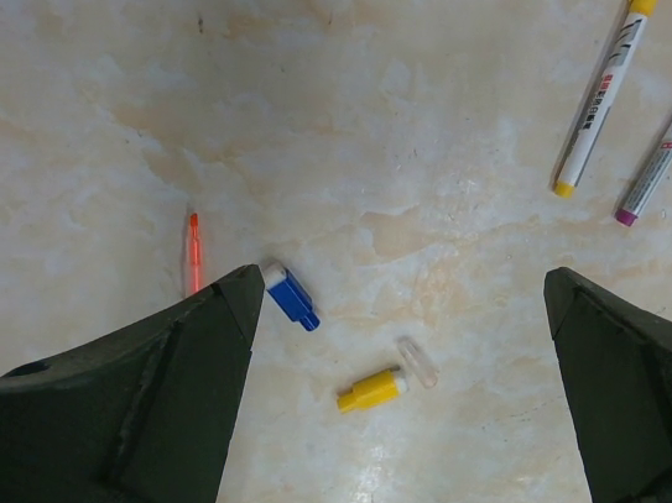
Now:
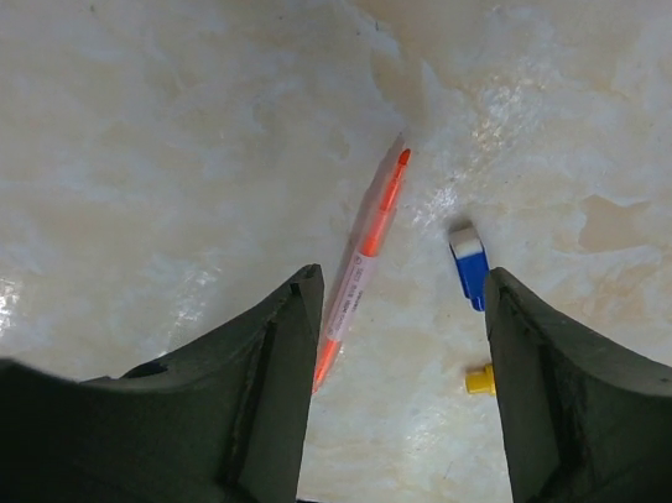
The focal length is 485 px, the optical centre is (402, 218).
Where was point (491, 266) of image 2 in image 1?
[312, 292]
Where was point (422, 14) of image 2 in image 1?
[168, 117]
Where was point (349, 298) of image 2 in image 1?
hidden
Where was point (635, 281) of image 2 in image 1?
[445, 275]
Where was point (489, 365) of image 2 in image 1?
[354, 383]
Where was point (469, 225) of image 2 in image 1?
[275, 261]
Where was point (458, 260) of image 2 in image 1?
[269, 290]
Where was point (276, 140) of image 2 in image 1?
[95, 233]
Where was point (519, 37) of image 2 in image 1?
[246, 113]
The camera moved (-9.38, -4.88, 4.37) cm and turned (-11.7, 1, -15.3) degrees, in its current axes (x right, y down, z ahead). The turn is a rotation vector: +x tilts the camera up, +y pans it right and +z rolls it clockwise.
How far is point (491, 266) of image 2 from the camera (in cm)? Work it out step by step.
Match in image 1: (312, 292)
Lens distortion: small
Without the rotation = (312, 292) rotated by (11.7, -1, 15.3) degrees = (301, 166)
Disparity in x = 301 - 491 = -190 px
Pixels from centre = 301 - 402 = -101 px
Depth = (focal length * move right - pixels from centre * move ahead) / disparity = (485 * (-9.38) - (-101) * 4.37) / (-190) = (-4549.3 - (-441.37)) / (-190) = -4107.93 / (-190) = 21.6 cm
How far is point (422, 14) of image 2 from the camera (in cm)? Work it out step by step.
Match in image 1: (168, 117)
Lens distortion: small
Without the rotation = (168, 117) rotated by (11.7, -1, 15.3) degrees = (190, -60)
Disparity in x = 190 - 422 = -232 px
Pixels from centre = 190 - 402 = -212 px
Depth = (focal length * move right - pixels from centre * move ahead) / disparity = (485 * (-9.38) - (-212) * 4.37) / (-232) = (-4549.3 - (-926.44)) / (-232) = -3622.86 / (-232) = 15.6 cm
